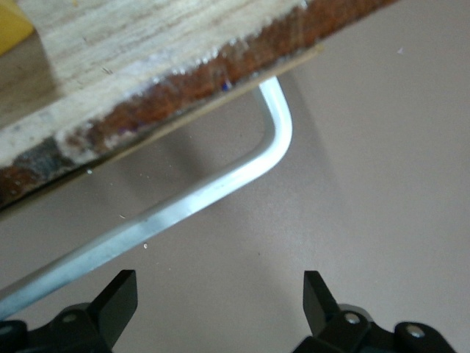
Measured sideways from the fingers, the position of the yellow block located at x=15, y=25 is 2.8 in left.
